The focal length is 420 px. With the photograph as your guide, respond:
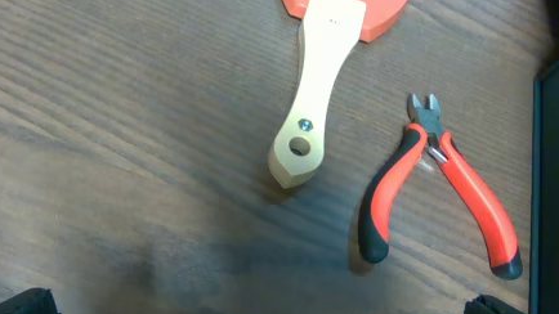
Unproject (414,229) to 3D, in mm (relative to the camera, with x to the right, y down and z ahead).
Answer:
(67, 37, 211)

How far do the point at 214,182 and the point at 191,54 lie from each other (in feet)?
0.254

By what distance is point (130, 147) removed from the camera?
0.650 feet

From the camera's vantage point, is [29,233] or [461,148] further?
[461,148]

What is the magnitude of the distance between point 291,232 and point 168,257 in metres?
0.057

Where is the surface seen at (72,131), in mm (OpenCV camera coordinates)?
(-98, -12, 195)

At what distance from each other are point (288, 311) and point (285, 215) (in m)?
0.044

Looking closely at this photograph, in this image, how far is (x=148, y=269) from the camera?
0.174 meters

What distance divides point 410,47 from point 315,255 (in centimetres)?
15.4

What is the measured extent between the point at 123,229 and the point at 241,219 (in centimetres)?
5.3

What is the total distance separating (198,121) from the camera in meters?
0.213

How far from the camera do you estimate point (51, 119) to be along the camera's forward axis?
0.642 ft

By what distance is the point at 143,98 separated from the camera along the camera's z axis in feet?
0.695

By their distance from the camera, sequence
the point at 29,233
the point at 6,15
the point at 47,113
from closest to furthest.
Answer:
the point at 29,233 → the point at 47,113 → the point at 6,15

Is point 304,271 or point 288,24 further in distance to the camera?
point 288,24

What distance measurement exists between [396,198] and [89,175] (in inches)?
5.90

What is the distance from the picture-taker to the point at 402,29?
0.277 metres

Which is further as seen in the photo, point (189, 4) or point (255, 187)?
point (189, 4)

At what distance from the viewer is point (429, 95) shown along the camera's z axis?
0.251 m

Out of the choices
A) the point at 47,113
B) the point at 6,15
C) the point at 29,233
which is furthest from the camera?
the point at 6,15

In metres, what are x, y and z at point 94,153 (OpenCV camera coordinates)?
(-0.087, -0.002, 0.193)

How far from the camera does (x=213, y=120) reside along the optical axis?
0.704ft

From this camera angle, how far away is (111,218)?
18.1 cm
